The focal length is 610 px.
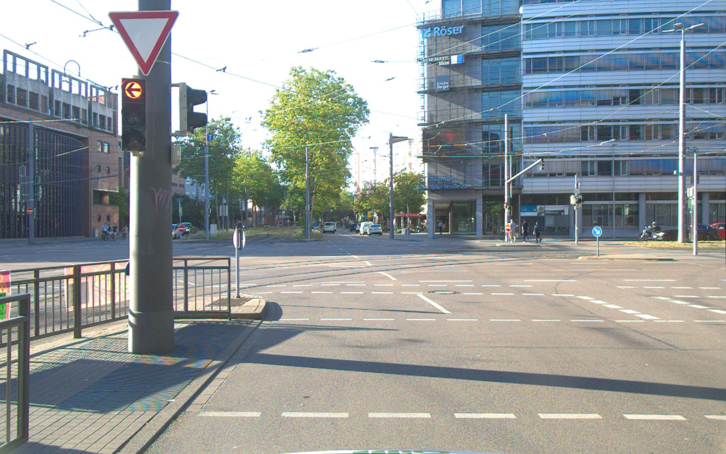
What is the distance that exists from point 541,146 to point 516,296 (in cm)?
4949

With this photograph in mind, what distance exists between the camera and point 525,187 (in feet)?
198

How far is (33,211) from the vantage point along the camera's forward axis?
5927 cm

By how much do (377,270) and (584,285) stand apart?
7316 mm

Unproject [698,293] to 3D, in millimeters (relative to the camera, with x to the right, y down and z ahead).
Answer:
(7669, 1562, 14189)

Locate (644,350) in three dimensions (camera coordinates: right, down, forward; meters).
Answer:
(3.51, 1.54, 7.76)

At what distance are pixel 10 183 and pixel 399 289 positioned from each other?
2492 inches

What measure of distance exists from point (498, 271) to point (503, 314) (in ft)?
29.6

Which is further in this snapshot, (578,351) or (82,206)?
(82,206)

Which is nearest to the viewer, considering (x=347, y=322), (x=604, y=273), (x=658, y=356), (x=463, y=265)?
(x=658, y=356)

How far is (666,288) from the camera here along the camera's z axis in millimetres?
15283

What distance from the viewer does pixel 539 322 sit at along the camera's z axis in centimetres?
988

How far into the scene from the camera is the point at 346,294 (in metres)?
13.8

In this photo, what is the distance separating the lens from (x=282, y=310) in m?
11.2

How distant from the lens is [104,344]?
7.81 m

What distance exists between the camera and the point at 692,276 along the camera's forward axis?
18.2 m

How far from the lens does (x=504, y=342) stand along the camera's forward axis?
8216 millimetres

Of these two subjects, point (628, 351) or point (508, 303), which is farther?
point (508, 303)

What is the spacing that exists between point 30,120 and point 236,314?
59.4m

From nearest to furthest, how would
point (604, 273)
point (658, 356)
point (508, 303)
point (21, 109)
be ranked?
point (658, 356) < point (508, 303) < point (604, 273) < point (21, 109)

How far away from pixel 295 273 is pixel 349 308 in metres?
8.86

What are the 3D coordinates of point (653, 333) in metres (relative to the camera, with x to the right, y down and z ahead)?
(4.16, 1.54, 8.91)

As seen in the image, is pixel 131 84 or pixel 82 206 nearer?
pixel 131 84
